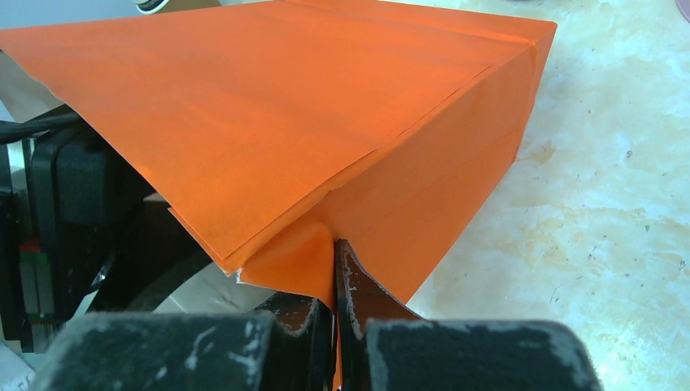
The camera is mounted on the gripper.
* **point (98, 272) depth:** 13.5 cm
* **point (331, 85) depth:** 16.6 cm
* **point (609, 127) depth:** 27.5 cm
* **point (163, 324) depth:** 3.4 cm
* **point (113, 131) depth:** 12.1 cm
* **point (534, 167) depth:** 29.3 cm
